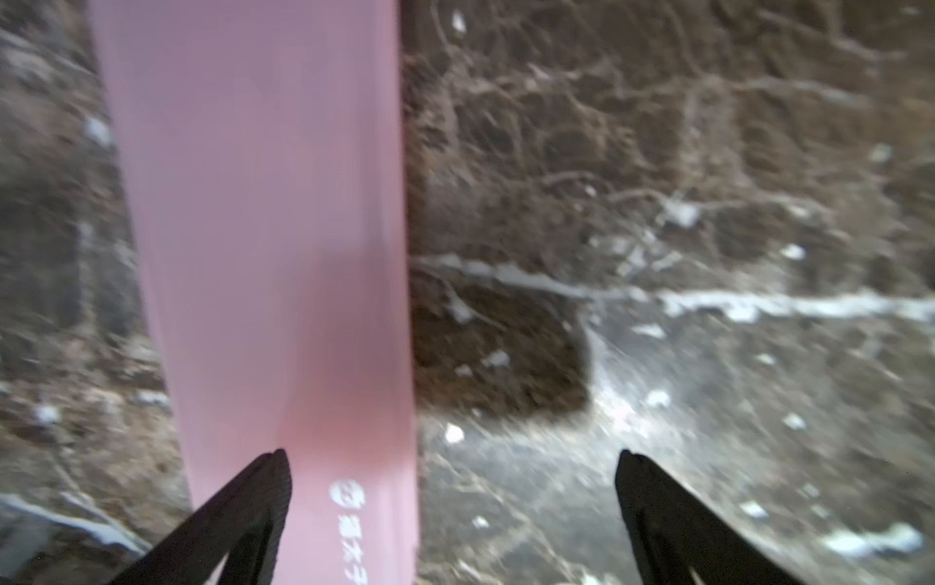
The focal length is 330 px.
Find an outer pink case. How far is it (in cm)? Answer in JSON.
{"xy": [254, 92], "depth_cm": 9.6}
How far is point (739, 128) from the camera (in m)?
0.090
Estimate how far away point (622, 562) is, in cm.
12.2
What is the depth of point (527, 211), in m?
0.098
